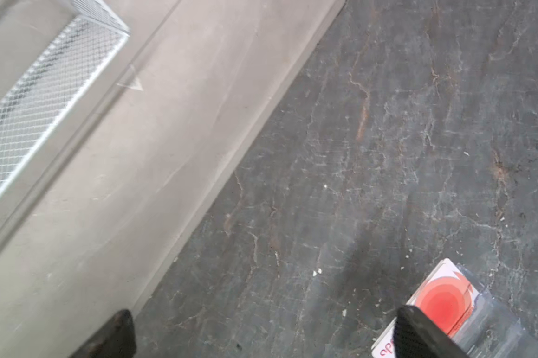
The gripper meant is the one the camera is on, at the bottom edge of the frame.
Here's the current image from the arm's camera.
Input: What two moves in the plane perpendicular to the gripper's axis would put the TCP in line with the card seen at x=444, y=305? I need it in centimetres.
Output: right: 14.0, then down: 12.1
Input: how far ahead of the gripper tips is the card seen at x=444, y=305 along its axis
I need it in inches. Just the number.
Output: 4.0
